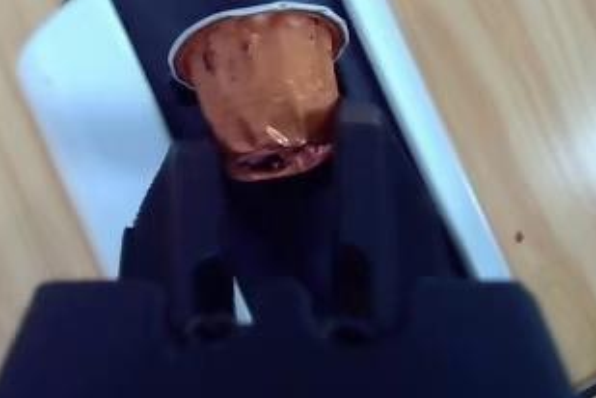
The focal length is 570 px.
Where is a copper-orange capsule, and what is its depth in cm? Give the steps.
Location: (259, 89)
Opposite edges: (255, 15), (275, 176)
Size in the image = √((275 − 255)² + (176 − 15)²) = 162 px
Real size ≈ 3.3 cm
Distance = focal length × real size / size in the image = 570 × 3.3 / 162 = 11.6 cm
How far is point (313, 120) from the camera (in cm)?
10.9
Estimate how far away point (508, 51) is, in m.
0.397
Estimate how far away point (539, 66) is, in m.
0.402
